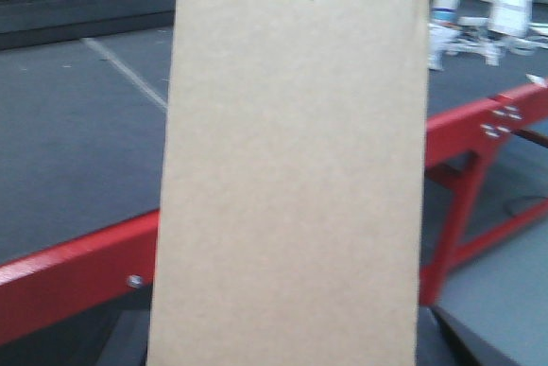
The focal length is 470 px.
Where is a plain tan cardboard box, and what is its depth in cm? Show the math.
Location: (285, 300)
Edges: (160, 221), (419, 232)
Apparent span = sqrt((419 - 160)**2 + (232 - 221)**2) = 259 px
True span ~ 5.0 cm
Depth = focal length * true span / apparent span = 470 * 5.0 / 259 = 9.1 cm
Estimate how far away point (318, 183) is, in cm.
8.9
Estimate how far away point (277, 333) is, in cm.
8.9
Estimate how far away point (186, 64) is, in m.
0.092
